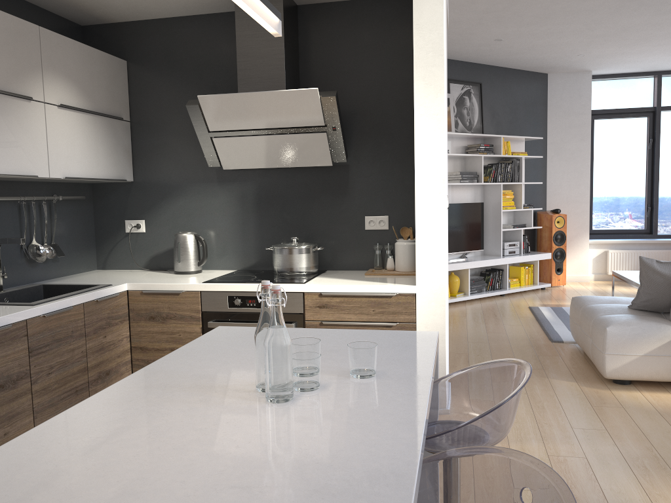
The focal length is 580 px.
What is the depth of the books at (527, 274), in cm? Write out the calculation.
Edge pixels: (526, 263), (531, 285)
Actual span ≈ 30.4 cm
Apparent span = sqrt((531 - 526)^2 + (285 - 263)^2) = 23 px
Depth = focal length * actual span / apparent span = 580 * 30.4 / 23 = 766.6 cm
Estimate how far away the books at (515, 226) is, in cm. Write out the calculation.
Edge pixels: (502, 226), (526, 226)
Actual span ≈ 32.4 cm
Apparent span = 526 - 502 = 24 px
Depth = focal length * actual span / apparent span = 580 * 32.4 / 24 = 783.0 cm
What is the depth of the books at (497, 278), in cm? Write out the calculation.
Edge pixels: (497, 268), (495, 290)
Actual span ≈ 28.0 cm
Apparent span = sqrt((497 - 495)^2 + (290 - 268)^2) = 22 px
Depth = focal length * actual span / apparent span = 580 * 28.0 / 22 = 738.2 cm
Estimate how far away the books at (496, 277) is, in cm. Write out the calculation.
Edge pixels: (497, 268), (494, 290)
Actual span ≈ 28.0 cm
Apparent span = sqrt((497 - 494)^2 + (290 - 268)^2) = 22 px
Depth = focal length * actual span / apparent span = 580 * 28.0 / 22 = 738.2 cm
